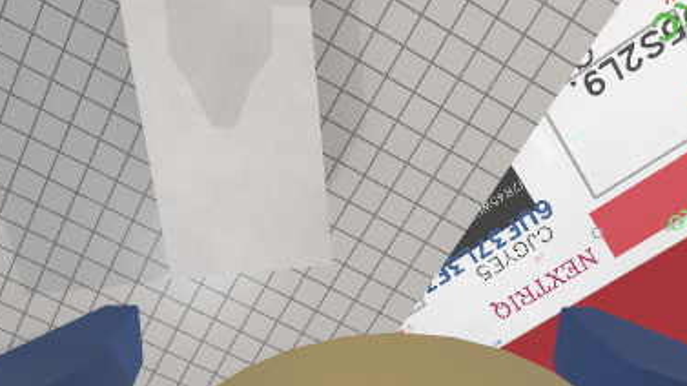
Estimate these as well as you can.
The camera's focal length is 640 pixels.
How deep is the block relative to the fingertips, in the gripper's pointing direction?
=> approx. 3.0 inches
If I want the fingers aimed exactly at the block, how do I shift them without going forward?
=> 1.4 inches left, then 2.4 inches up
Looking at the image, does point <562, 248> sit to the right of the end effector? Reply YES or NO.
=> YES
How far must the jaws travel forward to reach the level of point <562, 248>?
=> approx. 6.3 inches
